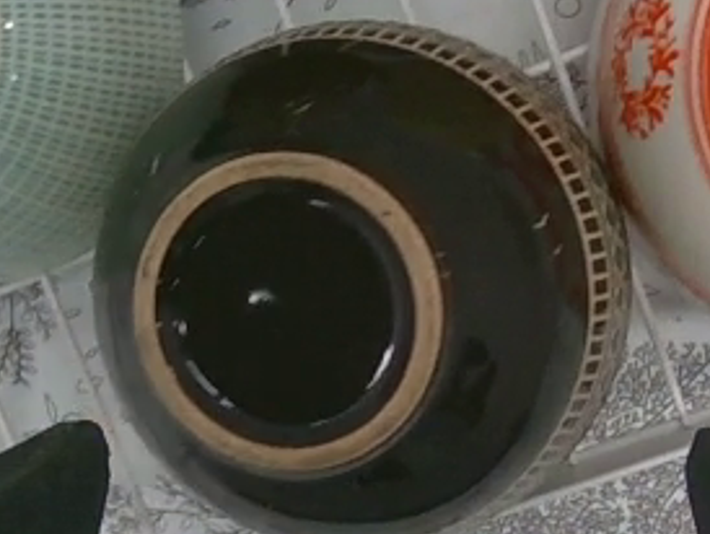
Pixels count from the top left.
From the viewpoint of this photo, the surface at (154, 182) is 0.183 metres away.
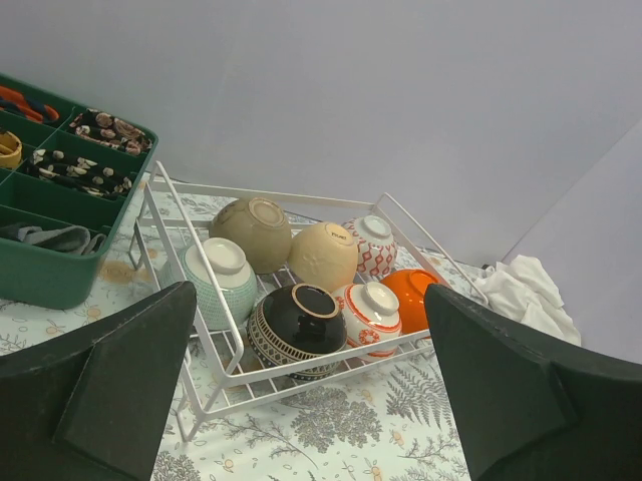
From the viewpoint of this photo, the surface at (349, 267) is 0.544 metres away.
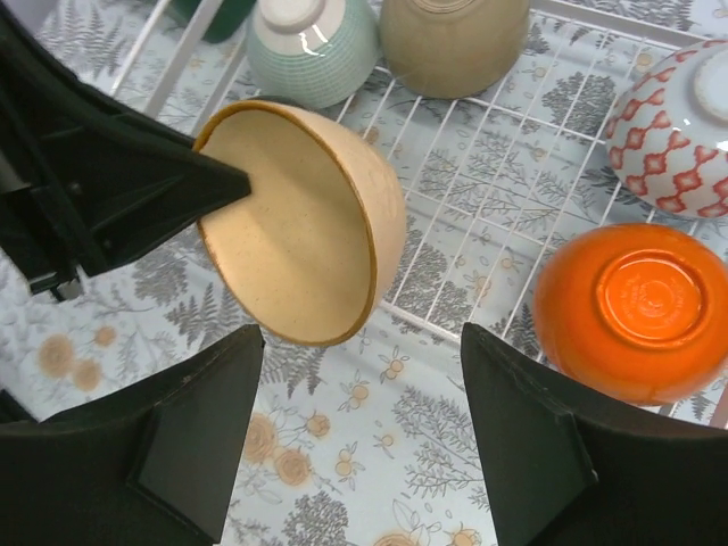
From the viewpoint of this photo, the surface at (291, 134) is 0.209 metres away.
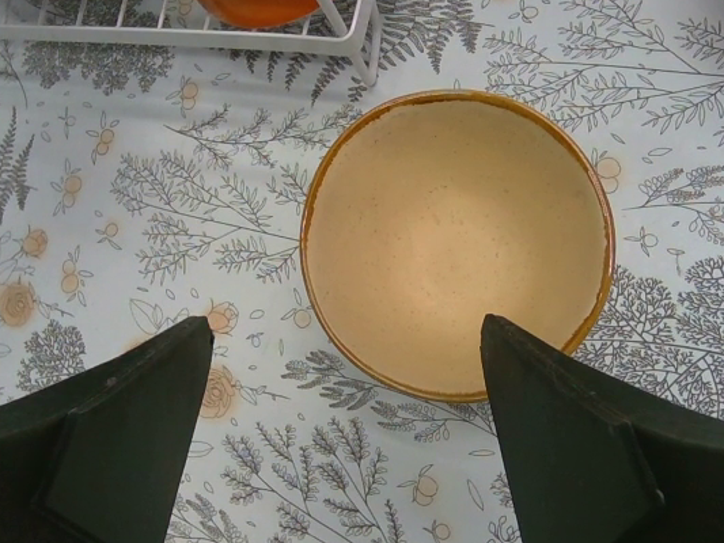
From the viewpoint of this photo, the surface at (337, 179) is 0.207 metres away.
